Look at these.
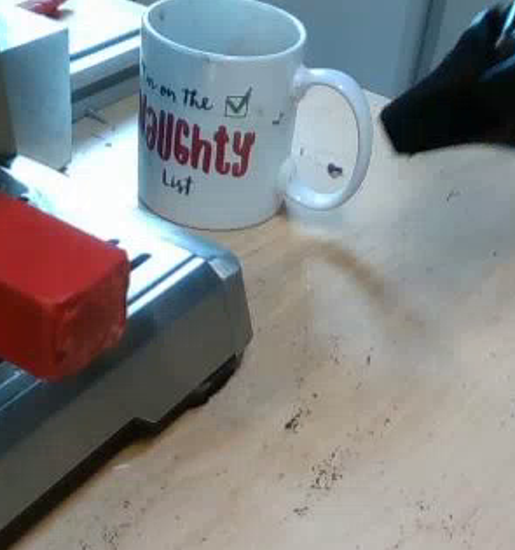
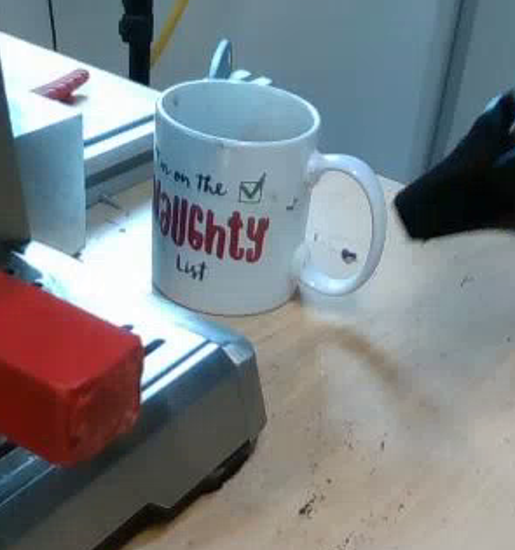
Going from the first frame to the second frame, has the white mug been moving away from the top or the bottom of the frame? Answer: the top
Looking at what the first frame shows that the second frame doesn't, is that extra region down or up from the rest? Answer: down
